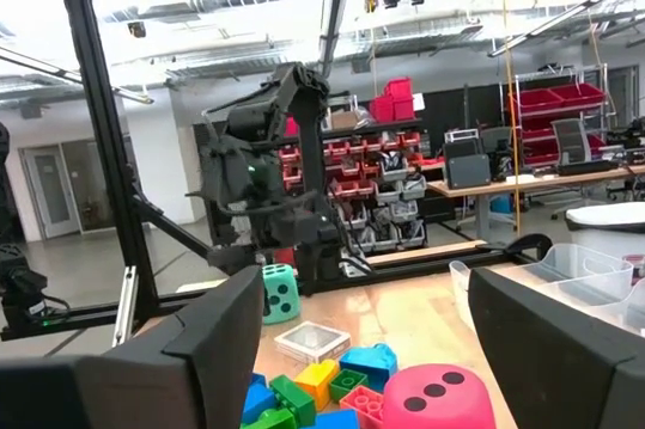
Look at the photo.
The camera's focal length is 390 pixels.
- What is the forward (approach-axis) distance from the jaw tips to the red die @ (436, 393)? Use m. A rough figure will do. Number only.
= 0.13
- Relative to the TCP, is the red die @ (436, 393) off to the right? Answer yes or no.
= Yes
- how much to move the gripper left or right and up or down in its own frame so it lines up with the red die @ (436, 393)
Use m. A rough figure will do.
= 0.07 right / 0.17 down
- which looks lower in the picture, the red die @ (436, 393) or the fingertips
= The red die @ (436, 393)
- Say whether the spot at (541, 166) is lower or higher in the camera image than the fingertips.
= Higher
